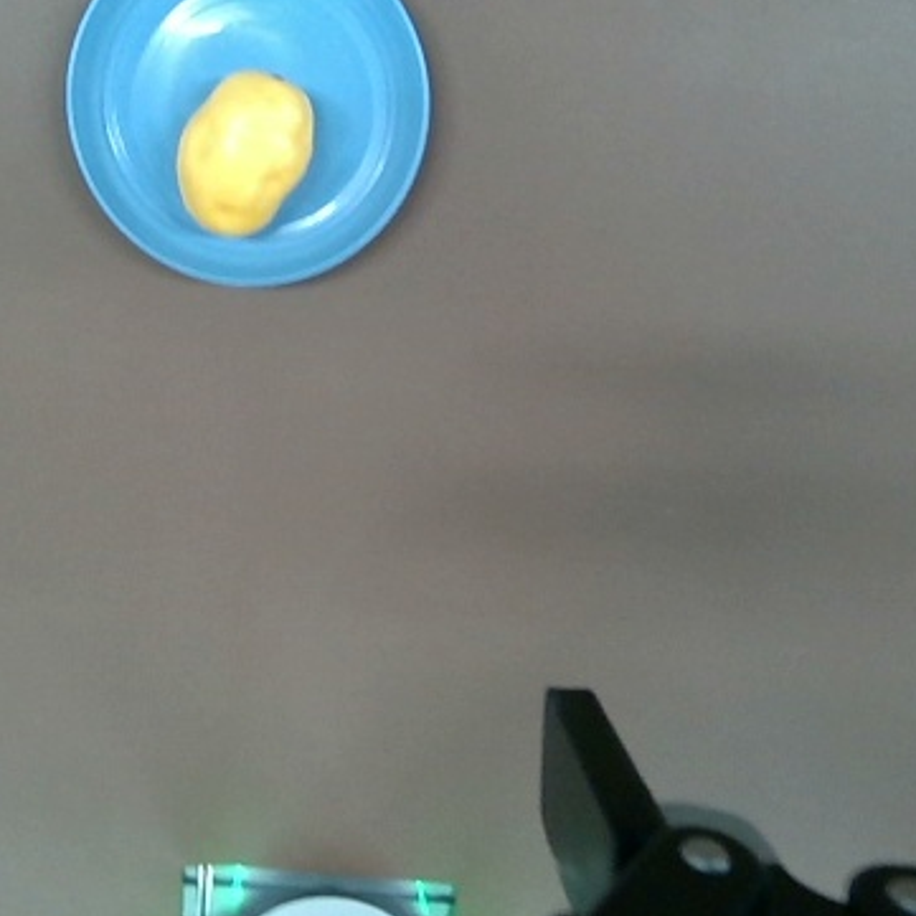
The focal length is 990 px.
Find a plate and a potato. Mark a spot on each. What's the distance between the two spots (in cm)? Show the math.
Plate: at (123, 44), depth ≈ 54.5 cm
Potato: at (249, 153), depth ≈ 52.1 cm
Offset in the image plane ≈ 9.8 cm
Depth offset = 54.5 − 52.1 = 2.4 cm
Total distance = √(offset in the image plane² + depth offset²) = √(9.8² + 2.4²) = 10.1 cm
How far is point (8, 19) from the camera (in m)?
0.552
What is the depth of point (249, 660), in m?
0.660
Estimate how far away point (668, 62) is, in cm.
55.6
